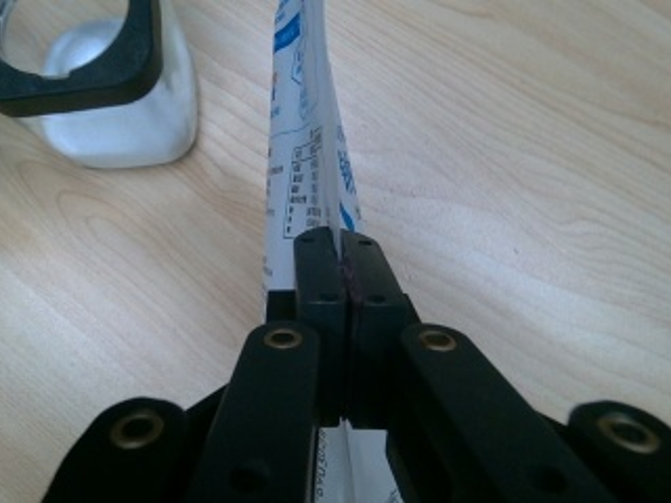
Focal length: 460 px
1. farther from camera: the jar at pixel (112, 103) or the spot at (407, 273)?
spot at (407, 273)
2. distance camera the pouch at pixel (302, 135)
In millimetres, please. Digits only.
148
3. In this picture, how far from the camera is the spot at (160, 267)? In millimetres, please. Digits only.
228
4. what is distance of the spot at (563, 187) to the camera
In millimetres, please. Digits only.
249
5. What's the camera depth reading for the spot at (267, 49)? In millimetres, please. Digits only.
253
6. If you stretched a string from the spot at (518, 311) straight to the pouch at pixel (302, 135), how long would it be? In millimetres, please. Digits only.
151
